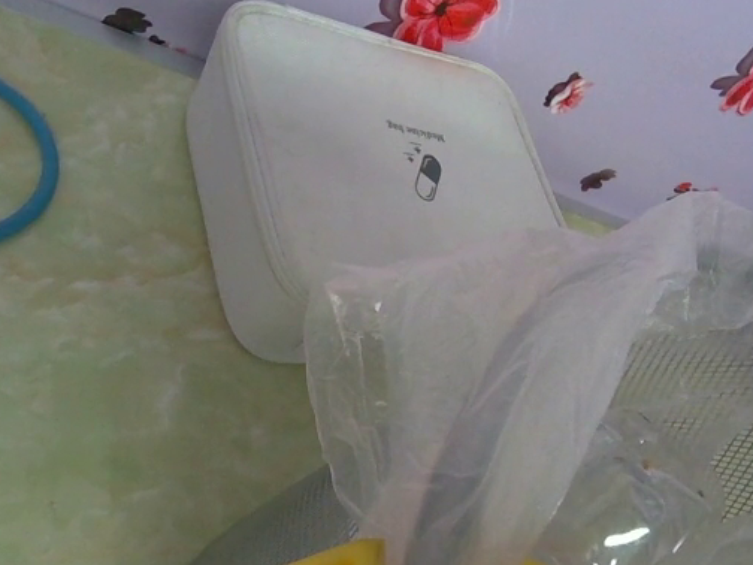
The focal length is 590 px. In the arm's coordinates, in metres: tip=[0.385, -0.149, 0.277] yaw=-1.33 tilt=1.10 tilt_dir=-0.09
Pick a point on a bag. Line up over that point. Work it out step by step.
Bag: at (525, 381)
Spot straight below the gripper: (411, 532)
Gap right in the image ≈ 0.007 m
Gap up in the image ≈ 0.020 m
Image right, in the arm's axes = (cos(yaw), sin(yaw)) = (cos(-1.33), sin(-1.33)) = (0.238, -0.971)
Image up, in the arm's axes = (-sin(yaw), cos(yaw)) = (0.971, 0.238)
Move = gap right × image right + gap up × image up = 0.007 × (0.238, -0.971) + 0.020 × (0.971, 0.238) = (0.021, -0.002) m
Target = tip + move = (0.385, -0.149) + (0.021, -0.002) = (0.406, -0.151) m
Distance to move = √(0.021² + (-0.002)²) = 0.021 m
Lined up before moving (within 0.02 m)? 0.021 ≥ 0.02, so no
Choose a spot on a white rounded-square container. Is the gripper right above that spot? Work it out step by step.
White rounded-square container: at (360, 154)
Spot straight below the gripper: (411, 532)
Gap right in the image ≈ 0.064 m (measured in the arm's xy plane; from this camera angle, the point appears left of the landing spot)
Gap up in the image ≈ 0.264 m
Image right, in the arm's axes = (cos(yaw), sin(yaw)) = (cos(-1.33), sin(-1.33)) = (0.238, -0.971)
Image up, in the arm's axes = (-sin(yaw), cos(yaw)) = (0.971, 0.238)
Move = gap right × image right + gap up × image up = 0.064 × (0.238, -0.971) + 0.264 × (0.971, 0.238) = (0.272, 0.001) m
Target = tip + move = (0.385, -0.149) + (0.272, 0.001) = (0.657, -0.148) m
Distance to move = √(0.272² + 0.001²) = 0.272 m
Lined up (within 0.02 m)? 0.272 ≥ 0.02, so no
